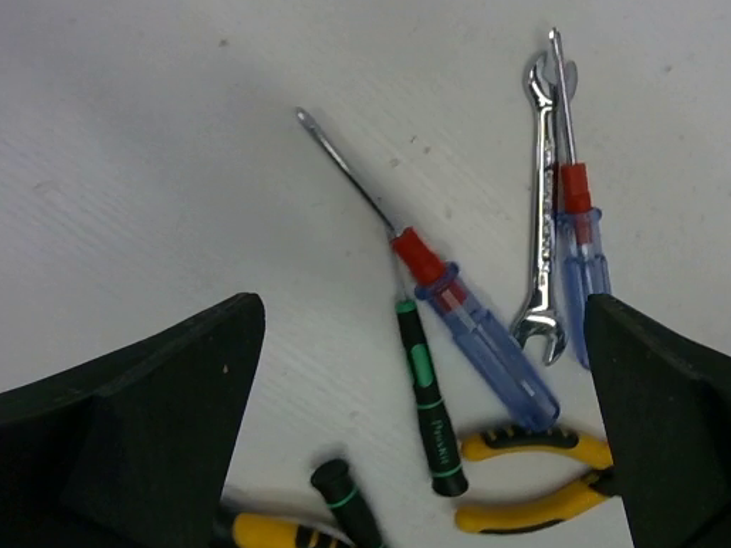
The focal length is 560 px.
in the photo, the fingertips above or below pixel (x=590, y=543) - Above
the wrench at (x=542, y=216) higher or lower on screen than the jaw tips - Higher
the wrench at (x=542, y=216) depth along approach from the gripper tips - 9.8cm
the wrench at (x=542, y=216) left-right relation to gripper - Right
